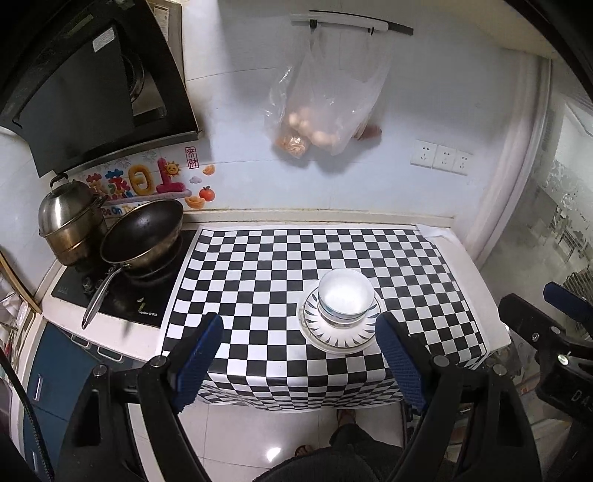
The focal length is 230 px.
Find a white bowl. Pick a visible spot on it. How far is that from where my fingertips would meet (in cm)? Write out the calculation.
Where the fingertips would meet: pixel (298, 310), depth ~ 13.1 cm
White bowl: pixel (347, 293), depth ~ 44.5 cm
Ahead = object depth - fingertip depth = 44.5 - 13.1 = 31.4 cm
Right of the fingertips ~ 9.9 cm
Down from the fingertips ~ 5.0 cm
Straight-line distance = sqrt(ahead**2 + right**2 + down**2) = sqrt(31.4**2 + 9.9**2 + 5.0**2) = 33.3 cm
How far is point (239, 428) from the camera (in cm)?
86.9
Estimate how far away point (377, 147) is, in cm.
62.5
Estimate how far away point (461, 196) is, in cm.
71.8
